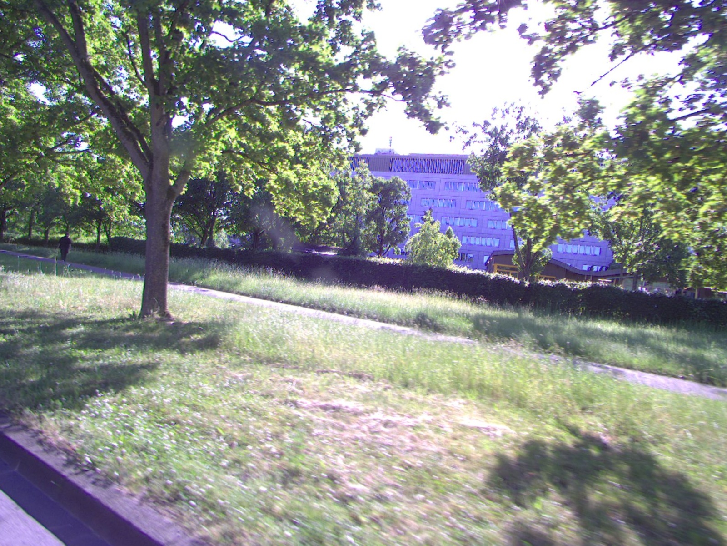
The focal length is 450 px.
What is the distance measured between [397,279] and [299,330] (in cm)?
2372

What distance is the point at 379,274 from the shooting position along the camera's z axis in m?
31.4

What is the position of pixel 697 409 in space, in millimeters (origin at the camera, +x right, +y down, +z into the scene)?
(3769, 1482, 4906)

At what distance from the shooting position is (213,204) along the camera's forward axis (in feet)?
136

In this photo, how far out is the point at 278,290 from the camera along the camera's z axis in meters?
18.5

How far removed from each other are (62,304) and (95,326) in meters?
2.31

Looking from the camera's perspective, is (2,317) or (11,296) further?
(11,296)

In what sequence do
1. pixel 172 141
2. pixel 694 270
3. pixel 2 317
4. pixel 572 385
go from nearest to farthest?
pixel 572 385
pixel 2 317
pixel 172 141
pixel 694 270

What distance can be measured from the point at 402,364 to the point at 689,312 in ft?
85.4

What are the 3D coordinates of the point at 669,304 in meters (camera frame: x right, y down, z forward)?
(17.71, 1.77, 25.32)

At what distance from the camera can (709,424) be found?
16.8 feet

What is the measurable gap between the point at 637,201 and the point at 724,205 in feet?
4.46

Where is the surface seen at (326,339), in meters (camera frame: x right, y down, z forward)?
(-0.62, 1.09, 7.62)

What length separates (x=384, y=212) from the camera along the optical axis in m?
43.0

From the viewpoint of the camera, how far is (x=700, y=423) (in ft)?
16.0

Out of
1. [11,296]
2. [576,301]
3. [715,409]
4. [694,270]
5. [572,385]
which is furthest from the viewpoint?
[576,301]

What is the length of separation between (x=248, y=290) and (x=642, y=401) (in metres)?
15.7

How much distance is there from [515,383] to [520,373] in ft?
0.49

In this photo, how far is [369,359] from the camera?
642 centimetres

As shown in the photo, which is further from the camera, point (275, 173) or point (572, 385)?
point (275, 173)

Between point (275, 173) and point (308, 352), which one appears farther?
point (275, 173)

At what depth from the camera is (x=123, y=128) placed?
885cm

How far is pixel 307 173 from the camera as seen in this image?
1261cm
